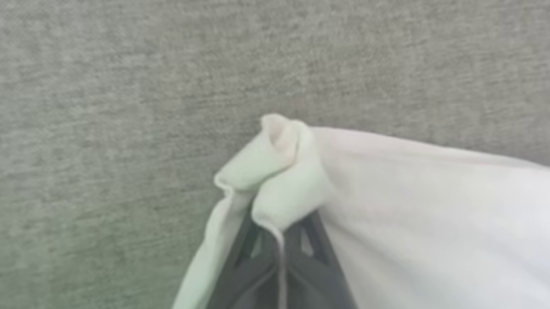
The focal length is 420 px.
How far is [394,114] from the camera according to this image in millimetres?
99

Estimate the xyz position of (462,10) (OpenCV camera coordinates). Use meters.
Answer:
(0.046, -0.036, 0.102)

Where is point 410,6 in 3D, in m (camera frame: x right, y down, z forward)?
(0.033, -0.036, 0.101)

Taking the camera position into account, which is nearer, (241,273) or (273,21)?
(241,273)

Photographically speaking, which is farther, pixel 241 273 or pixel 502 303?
pixel 502 303

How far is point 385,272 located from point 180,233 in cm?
4.9

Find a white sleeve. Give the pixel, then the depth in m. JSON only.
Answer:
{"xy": [482, 260], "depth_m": 0.100}

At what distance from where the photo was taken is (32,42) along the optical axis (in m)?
0.095

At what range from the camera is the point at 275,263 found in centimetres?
7.9

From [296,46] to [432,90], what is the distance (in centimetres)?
3.5

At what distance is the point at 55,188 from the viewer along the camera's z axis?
0.092m

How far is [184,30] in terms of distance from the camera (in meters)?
0.097

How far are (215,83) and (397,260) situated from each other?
2.37 inches

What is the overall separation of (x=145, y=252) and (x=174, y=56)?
4.4cm

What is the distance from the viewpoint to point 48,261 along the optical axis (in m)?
0.091

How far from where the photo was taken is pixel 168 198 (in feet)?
0.308

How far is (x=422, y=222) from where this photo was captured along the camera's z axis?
100 mm
